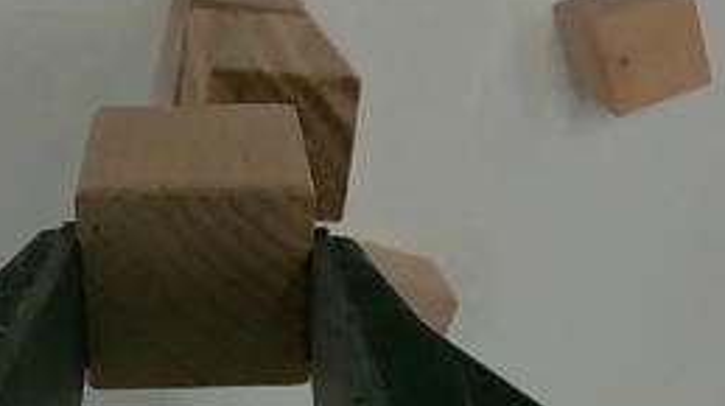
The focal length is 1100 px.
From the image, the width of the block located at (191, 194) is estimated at 3.0 centimeters.
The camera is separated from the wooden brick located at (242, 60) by 20.9 centimeters.
